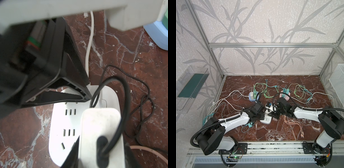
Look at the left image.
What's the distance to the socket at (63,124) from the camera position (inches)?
5.3 in

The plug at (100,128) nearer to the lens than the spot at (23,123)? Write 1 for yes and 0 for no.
1

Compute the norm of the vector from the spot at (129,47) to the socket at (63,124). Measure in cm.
18.3 cm

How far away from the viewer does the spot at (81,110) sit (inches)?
5.3 in

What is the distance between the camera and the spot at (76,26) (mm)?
245 mm

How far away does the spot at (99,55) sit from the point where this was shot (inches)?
7.8 in

